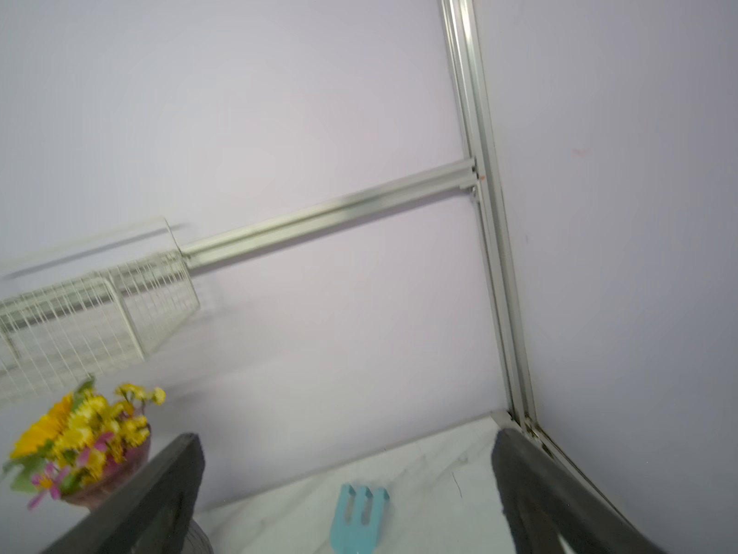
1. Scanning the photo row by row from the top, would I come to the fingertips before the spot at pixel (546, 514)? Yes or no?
yes
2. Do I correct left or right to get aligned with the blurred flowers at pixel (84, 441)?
left
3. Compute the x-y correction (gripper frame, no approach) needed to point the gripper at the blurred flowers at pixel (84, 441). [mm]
left 267 mm, down 200 mm
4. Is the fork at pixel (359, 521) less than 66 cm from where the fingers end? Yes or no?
yes
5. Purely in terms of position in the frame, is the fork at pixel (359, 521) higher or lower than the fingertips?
lower
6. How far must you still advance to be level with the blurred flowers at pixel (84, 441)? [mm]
146 mm
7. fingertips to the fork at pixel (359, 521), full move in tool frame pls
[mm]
right 18 mm, down 360 mm, forward 161 mm
